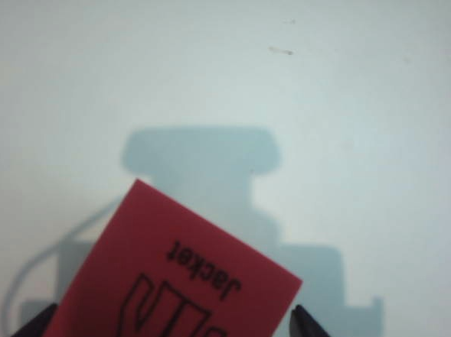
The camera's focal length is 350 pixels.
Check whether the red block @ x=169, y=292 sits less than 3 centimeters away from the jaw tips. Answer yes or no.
yes
